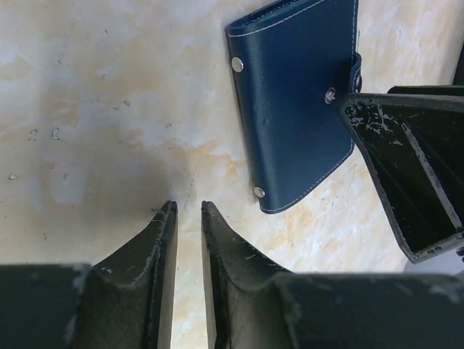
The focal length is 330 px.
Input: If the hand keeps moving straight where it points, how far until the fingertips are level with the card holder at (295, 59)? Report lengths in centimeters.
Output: 5.4
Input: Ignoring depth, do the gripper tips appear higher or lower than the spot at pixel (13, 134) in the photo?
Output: lower
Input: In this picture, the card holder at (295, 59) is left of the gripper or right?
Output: right
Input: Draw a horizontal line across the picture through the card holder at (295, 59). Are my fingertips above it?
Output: no
